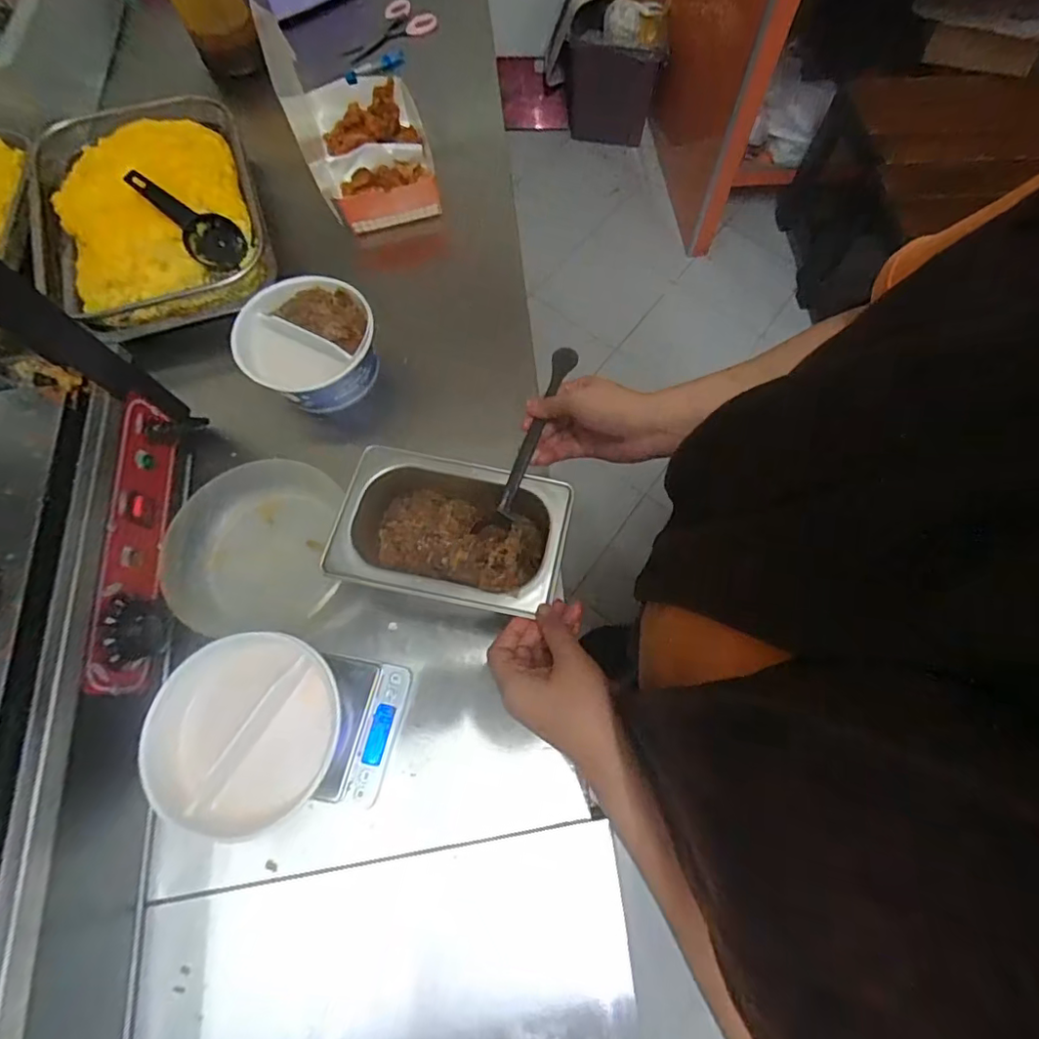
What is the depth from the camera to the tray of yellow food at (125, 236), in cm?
63.3
